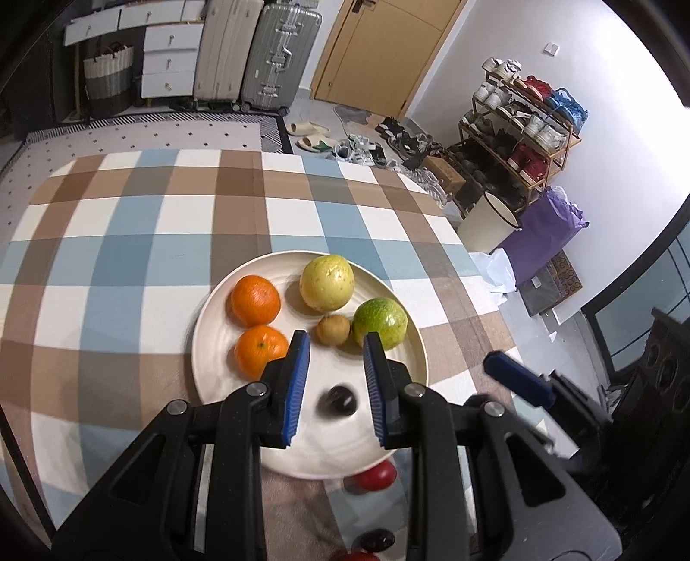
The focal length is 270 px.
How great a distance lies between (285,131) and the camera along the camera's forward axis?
140.3 cm

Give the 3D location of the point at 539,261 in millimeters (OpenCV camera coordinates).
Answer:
(1163, -53, 1206)

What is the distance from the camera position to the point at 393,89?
2399 mm

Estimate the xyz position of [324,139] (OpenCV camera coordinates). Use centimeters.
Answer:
(-7.6, -77.5, 143.5)

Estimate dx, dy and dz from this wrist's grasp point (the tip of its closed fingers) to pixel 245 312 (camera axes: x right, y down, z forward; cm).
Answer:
(-7.9, 0.1, 8.7)

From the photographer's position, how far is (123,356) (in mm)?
174

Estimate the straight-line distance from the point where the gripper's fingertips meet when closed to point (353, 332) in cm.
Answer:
12.6

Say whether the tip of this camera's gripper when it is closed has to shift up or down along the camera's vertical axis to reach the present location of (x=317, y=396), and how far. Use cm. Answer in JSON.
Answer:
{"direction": "down", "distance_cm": 8.0}

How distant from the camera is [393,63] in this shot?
6.920ft

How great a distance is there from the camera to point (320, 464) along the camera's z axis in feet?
0.566

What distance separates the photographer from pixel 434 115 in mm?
2343

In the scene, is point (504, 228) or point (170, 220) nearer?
point (170, 220)

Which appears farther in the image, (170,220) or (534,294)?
(534,294)

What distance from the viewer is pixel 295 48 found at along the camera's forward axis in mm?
1197

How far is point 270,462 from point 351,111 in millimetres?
2790

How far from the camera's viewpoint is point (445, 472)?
0.149 feet

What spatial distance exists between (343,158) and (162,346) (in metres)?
1.231

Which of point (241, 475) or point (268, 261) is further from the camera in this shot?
point (268, 261)

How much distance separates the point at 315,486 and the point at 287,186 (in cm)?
38.6

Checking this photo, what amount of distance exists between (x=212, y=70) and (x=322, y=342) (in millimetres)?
1791

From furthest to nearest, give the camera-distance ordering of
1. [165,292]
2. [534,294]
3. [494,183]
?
[494,183] > [534,294] > [165,292]

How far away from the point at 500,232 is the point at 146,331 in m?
1.476

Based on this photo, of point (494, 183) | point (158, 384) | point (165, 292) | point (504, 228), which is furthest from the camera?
point (494, 183)

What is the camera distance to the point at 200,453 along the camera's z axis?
0.188ft

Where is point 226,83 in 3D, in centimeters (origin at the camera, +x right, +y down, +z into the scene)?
(-71.6, -120.6, 128.5)

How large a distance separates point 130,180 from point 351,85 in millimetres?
2737

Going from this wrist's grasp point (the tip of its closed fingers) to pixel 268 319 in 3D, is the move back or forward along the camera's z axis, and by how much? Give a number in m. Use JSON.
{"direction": "forward", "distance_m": 0.095}
